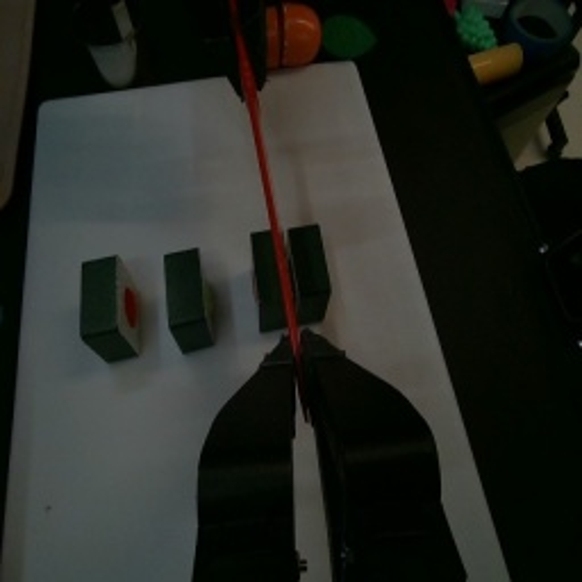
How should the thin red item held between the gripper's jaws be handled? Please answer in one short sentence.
Keep a steady, gentle grip on it so that it neither slips nor bends.
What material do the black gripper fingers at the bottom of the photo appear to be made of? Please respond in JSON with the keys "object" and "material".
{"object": "black gripper fingers", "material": "plastic"}
Which of the two, point (135, 80) or point (537, 260), is further from the camera?
point (135, 80)
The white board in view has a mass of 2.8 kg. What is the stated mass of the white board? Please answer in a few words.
2.8 kg
I need to know: is the white cutting board at pixel (387, 283) over 58cm from the camera?
no
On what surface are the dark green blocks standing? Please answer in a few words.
On the white board.
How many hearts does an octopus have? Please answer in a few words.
Three hearts.
